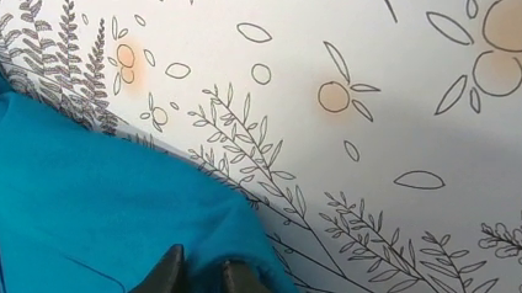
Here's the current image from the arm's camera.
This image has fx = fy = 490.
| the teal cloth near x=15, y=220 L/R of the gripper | left |
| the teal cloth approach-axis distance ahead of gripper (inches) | 2.4 |
